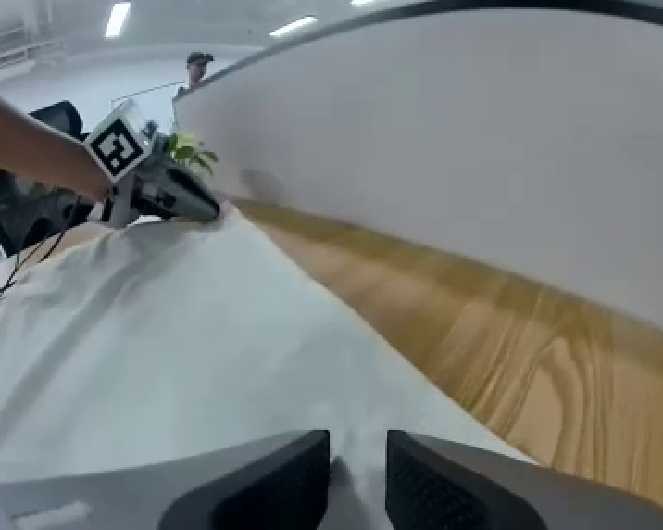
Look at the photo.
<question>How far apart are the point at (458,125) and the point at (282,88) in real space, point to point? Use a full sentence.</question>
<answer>Between the point at (458,125) and the point at (282,88), the distance is 262 mm.</answer>
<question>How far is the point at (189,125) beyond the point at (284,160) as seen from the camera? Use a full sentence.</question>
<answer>The depth offset of the point at (189,125) relative to the point at (284,160) is 199 mm.</answer>
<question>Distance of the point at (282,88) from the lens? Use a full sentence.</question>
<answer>The point at (282,88) appears at a camera distance of 373 mm.</answer>
